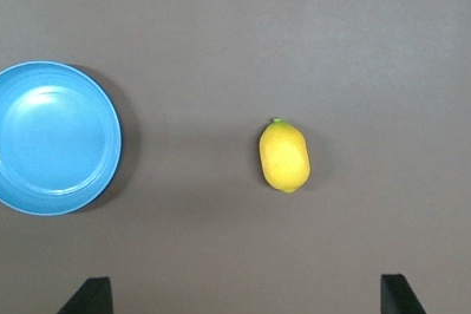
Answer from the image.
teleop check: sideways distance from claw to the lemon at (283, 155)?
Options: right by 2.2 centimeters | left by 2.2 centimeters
right by 2.2 centimeters
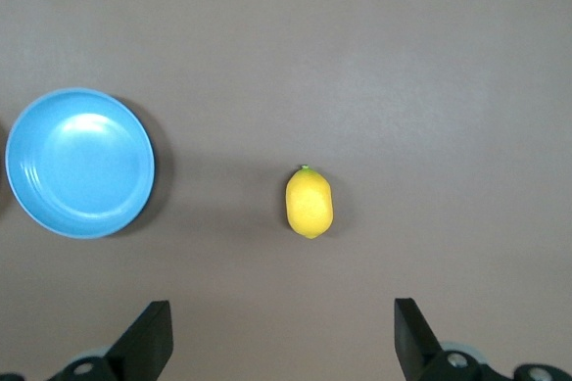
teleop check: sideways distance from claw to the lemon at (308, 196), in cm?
right by 1.3 centimeters
